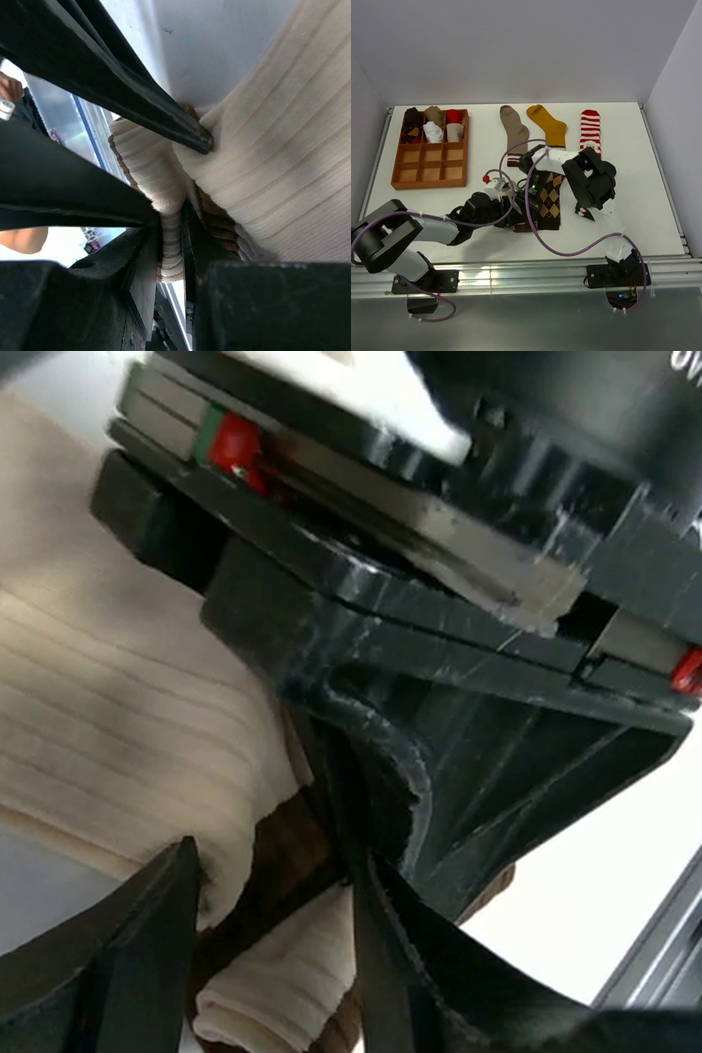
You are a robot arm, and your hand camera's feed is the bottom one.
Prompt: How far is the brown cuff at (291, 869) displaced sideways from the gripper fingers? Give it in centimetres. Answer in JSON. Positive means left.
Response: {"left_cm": -0.3}

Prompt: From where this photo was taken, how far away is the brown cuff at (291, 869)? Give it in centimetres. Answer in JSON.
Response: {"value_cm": 17.5}

